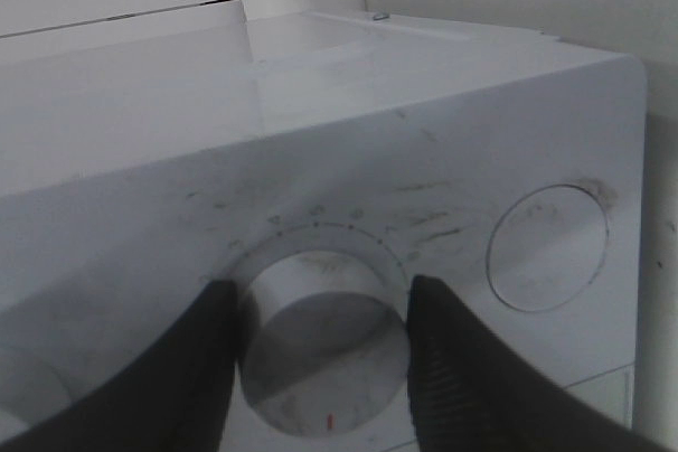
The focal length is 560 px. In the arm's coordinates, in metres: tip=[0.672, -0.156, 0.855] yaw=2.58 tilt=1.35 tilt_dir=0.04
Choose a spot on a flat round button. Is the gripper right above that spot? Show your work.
Flat round button: at (547, 248)
Where the gripper would land: (320, 319)
Gap right in the image ≈ -0.006 m (as if seen from straight overhead; perspective puts the point's pixel right of the landing spot)
Gap up in the image ≈ -0.011 m (as if seen from straight overhead; perspective puts the point's pixel above the landing spot)
Image right, in the arm's axes = (cos(yaw), sin(yaw)) = (cos(2.58), sin(2.58)) = (-0.846, 0.533)
Image up, in the arm's axes = (-sin(yaw), cos(yaw)) = (-0.533, -0.846)
Move = gap right · image right + gap up · image up = -0.006 · (-0.846, 0.533) + (-0.011) · (-0.533, -0.846) = (0.011, 0.006) m
Target = tip + move = (0.672, -0.156) + (0.011, 0.006) = (0.683, -0.150) m
Length of the move = √(0.011² + 0.006²) = 0.013 m
Lined up (within 0.02 m)? 0.013 < 0.02, so yes
